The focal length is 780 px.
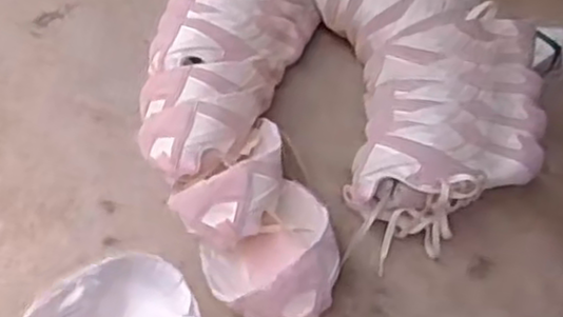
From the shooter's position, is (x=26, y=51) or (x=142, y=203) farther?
(x=26, y=51)

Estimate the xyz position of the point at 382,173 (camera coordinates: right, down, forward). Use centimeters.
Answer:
(11.7, 1.8, 92.3)

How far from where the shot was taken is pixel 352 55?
111.6 centimetres

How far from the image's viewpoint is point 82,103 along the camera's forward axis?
109.3 cm

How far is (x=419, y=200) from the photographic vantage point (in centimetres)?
93.6

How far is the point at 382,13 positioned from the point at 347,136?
172 mm

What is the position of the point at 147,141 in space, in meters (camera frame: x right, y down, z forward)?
(-0.162, -0.020, 0.928)

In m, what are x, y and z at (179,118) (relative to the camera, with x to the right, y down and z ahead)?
(-0.119, -0.047, 0.901)

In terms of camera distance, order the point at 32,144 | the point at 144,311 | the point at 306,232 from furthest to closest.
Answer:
the point at 32,144 → the point at 306,232 → the point at 144,311

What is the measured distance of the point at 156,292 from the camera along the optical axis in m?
0.542

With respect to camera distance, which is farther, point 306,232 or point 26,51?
point 26,51

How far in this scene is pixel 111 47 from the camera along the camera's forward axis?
1160 millimetres

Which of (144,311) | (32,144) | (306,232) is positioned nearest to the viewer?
(144,311)

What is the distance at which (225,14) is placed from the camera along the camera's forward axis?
3.319 ft

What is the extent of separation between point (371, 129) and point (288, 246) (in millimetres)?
197

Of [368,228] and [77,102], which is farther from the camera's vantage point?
[77,102]

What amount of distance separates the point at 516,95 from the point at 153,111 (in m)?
0.454

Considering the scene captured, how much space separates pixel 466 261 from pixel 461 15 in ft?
1.045

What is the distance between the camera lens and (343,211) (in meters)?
1.022

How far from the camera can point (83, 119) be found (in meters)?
1.068

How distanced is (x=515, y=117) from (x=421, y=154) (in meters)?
0.142

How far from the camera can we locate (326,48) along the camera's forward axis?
1.143 meters

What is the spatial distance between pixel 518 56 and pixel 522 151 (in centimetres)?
14.9
